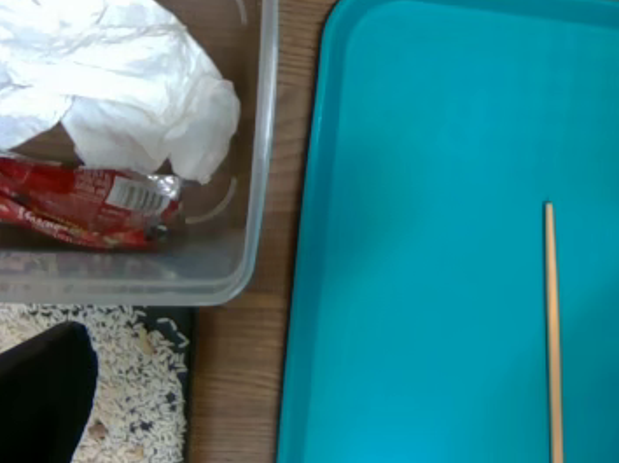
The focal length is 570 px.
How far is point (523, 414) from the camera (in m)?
0.355
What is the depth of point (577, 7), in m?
0.343
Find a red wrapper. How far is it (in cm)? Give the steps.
Pixel: (93, 207)
Opposite edges: (45, 234), (56, 165)
Span in the image = sqrt((56 - 45)^2 + (234 - 165)^2) = 70 px
Physical span ≈ 3.8 cm
Depth = focal length * physical span / span in the image = 570 * 3.8 / 70 = 30.9 cm
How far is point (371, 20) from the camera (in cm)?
33.8
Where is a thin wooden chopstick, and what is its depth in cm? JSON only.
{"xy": [551, 236], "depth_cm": 35.3}
